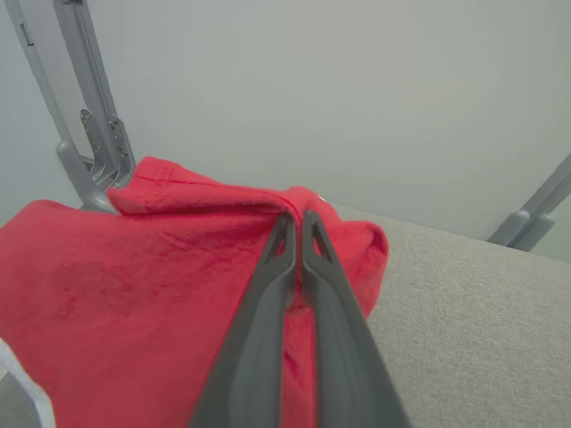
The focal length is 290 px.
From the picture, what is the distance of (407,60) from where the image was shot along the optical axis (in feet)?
1.587

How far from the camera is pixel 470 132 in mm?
539

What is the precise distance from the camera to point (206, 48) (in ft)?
1.818

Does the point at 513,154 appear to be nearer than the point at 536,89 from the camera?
No

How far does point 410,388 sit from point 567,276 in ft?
0.942

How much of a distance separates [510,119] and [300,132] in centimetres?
39.9

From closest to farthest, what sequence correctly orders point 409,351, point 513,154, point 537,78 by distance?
point 409,351 → point 537,78 → point 513,154

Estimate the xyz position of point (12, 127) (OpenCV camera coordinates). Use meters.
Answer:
(-0.481, -0.152, 0.490)

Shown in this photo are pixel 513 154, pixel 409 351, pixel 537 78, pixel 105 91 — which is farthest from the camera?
pixel 105 91

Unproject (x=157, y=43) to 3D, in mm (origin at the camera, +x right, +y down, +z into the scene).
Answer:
(-259, -348, 570)

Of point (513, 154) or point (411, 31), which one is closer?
point (411, 31)

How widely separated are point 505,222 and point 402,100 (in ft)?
1.270

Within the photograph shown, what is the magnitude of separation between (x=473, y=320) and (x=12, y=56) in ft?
2.485

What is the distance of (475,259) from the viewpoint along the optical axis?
0.341 meters

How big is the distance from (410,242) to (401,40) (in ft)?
1.151

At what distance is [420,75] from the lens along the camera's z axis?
1.627 ft

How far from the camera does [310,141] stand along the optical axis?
637mm

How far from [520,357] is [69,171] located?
0.828 meters

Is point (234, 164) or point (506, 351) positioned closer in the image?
point (506, 351)

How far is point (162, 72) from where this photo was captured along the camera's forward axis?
24.13 inches

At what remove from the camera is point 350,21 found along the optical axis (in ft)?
1.525

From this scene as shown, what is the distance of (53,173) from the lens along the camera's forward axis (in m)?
0.604

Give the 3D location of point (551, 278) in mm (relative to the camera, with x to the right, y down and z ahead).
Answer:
(322, 78, 335)
